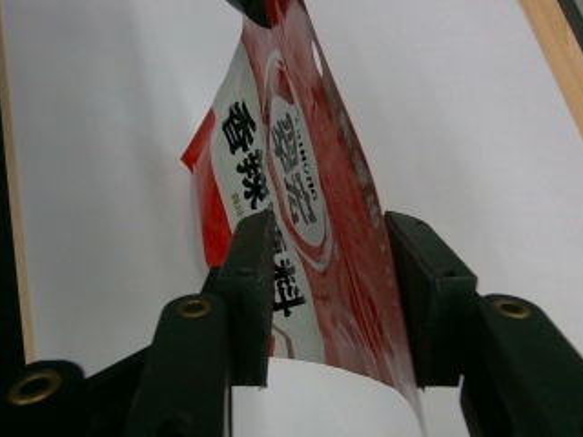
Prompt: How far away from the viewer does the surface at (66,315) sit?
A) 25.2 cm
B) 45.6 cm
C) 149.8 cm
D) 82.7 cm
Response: A

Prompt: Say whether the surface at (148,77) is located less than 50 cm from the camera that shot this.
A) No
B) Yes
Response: B

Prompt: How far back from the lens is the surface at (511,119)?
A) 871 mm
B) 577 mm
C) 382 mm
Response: C

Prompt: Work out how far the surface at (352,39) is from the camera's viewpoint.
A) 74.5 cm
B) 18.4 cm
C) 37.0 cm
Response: C

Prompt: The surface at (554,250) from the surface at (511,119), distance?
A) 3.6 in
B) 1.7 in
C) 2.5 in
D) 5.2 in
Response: D

